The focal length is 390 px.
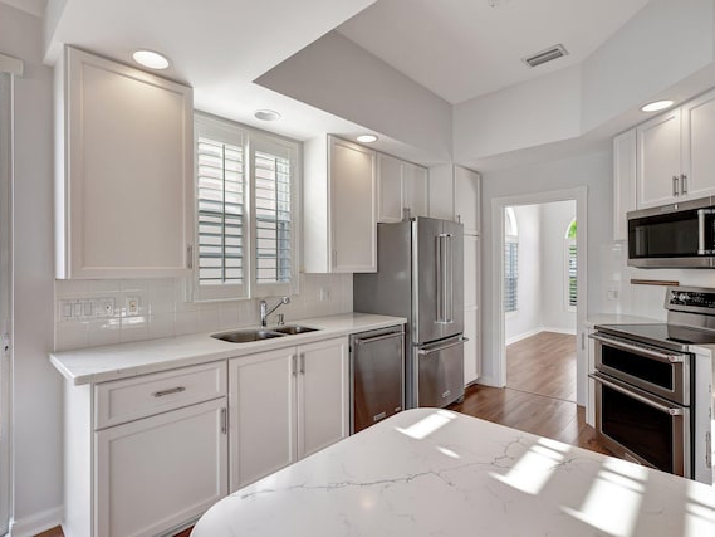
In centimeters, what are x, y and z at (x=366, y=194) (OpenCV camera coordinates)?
(8, -64, 340)

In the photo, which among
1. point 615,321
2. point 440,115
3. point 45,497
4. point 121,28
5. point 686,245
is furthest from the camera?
point 440,115

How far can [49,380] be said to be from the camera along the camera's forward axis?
6.67ft

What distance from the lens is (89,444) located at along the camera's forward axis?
166cm

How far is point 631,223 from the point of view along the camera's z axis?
2986 mm

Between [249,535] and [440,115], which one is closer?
[249,535]

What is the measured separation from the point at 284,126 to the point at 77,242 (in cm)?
160

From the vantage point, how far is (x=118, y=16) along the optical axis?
165 cm

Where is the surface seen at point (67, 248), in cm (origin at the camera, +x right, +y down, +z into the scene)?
(-138, -10, 185)

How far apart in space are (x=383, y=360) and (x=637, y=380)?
5.49 ft

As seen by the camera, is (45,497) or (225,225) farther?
(225,225)

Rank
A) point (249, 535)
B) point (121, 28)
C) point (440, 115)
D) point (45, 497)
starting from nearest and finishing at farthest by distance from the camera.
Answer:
point (249, 535)
point (121, 28)
point (45, 497)
point (440, 115)

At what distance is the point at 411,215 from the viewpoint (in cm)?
397

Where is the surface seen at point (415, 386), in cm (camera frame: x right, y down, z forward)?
(49, 99, 330)

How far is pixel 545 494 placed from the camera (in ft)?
2.41

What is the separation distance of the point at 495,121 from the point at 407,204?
3.59 ft

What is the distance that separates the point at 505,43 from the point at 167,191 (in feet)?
8.38

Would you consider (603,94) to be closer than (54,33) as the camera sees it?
No

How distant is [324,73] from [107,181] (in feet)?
4.97

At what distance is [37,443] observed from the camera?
201 centimetres

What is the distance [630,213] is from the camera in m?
3.00

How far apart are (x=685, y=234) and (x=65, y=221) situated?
3.56 metres

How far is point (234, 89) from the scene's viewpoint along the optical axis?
91.2 inches
